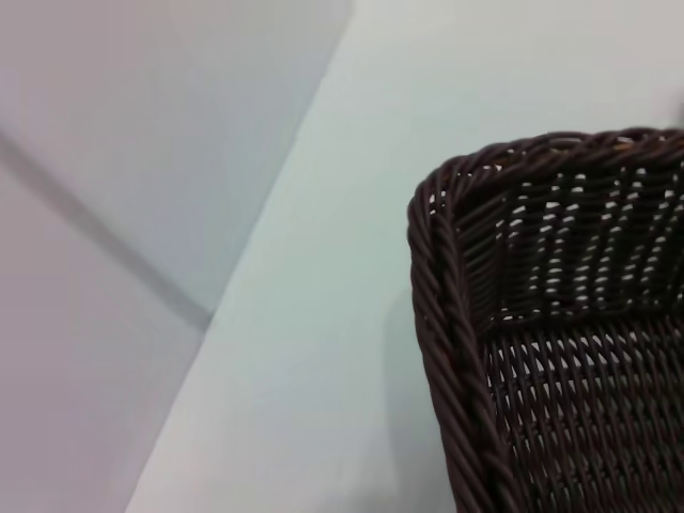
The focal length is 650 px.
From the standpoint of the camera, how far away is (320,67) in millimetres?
513

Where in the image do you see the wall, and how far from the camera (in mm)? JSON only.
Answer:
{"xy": [128, 128], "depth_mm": 336}

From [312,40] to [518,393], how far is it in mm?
304

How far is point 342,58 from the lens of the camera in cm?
52.3

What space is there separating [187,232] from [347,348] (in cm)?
12.0

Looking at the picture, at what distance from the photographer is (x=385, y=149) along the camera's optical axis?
0.464m

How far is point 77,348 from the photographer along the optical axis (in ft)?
1.095

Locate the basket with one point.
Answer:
(555,341)

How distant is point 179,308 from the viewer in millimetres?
401

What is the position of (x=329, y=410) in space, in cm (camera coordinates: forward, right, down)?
(38.1, -0.3, 8.9)

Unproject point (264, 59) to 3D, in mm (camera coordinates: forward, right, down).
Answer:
(439, -47, -134)

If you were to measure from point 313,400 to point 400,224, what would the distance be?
0.128m

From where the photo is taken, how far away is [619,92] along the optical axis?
43.3 centimetres

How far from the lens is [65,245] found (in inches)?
12.39

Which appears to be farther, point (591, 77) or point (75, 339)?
point (591, 77)

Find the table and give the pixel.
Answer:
(320,320)

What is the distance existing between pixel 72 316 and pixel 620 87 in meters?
0.367

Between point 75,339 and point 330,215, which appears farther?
point 330,215

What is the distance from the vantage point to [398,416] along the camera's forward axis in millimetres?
369
